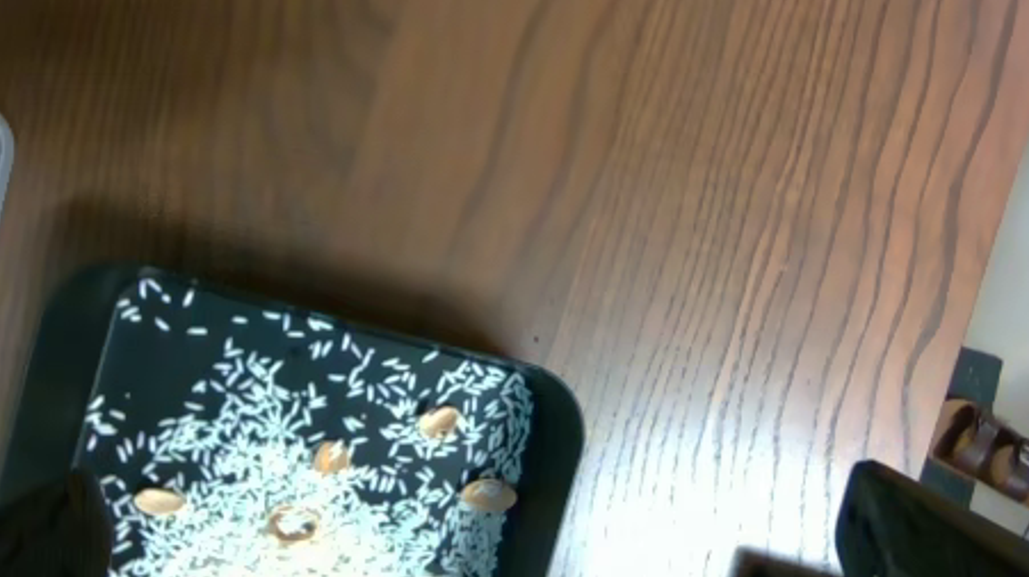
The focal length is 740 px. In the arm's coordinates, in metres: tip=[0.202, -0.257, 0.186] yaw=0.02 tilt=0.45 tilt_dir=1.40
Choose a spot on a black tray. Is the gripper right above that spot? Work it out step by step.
Black tray: pixel (46, 445)
Spot straight below the gripper: (414, 355)
Error right in the image ≈ -0.139 m
Error up in the image ≈ -0.034 m
Image right, in the arm's axes = (cos(yaw), sin(yaw)) = (cos(0.02), sin(0.02)) = (1.000, 0.020)
Image up, in the arm's axes = (-sin(yaw), cos(yaw)) = (-0.020, 1.000)
Move = error right · image right + error up · image up = -0.139 · (1.000, 0.020) + (-0.034) · (-0.020, 1.000) = (-0.138, -0.037) m
Goal = tip + move = (0.202, -0.257) + (-0.138, -0.037) = (0.064, -0.294) m
Distance to move = √((-0.138)² + (-0.037)²) = 0.143 m
Lined up (within 0.02 m)? 0.143 ≥ 0.02, so no
